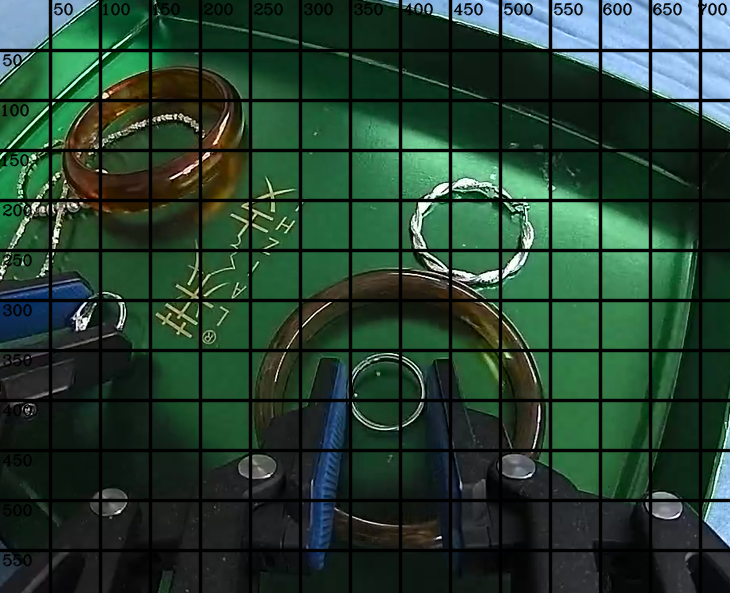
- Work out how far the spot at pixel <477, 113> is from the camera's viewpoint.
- approx. 0.178 meters
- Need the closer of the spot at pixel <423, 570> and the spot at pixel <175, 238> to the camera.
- the spot at pixel <423, 570>
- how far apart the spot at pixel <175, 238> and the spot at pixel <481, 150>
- approx. 0.114 meters
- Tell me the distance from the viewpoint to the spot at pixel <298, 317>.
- approx. 0.135 meters
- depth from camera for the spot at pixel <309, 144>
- approx. 0.176 meters
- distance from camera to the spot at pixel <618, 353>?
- approx. 0.135 meters
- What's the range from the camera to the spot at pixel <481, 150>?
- approx. 0.170 meters
